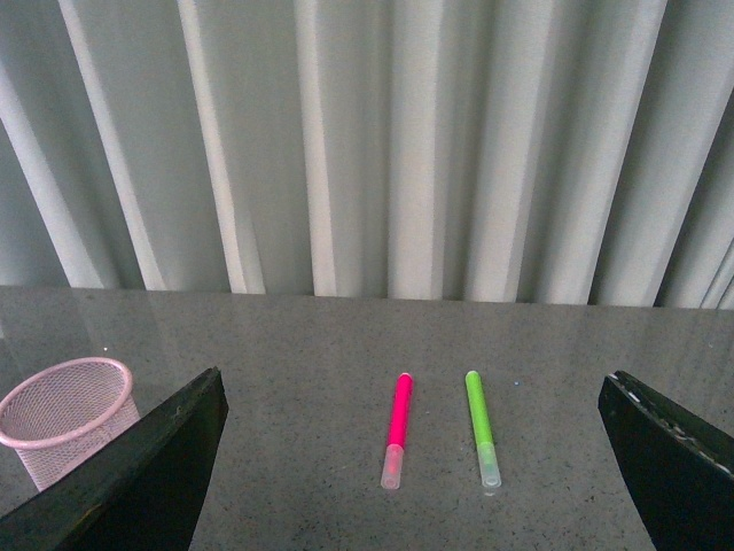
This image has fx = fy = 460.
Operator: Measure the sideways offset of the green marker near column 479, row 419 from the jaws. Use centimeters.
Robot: Right 9.8 centimetres
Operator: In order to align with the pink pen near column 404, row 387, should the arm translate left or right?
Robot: Right
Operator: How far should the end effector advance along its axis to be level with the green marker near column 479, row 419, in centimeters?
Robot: About 23.4 centimetres
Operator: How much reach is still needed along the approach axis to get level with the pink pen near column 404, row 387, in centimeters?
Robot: About 27.8 centimetres
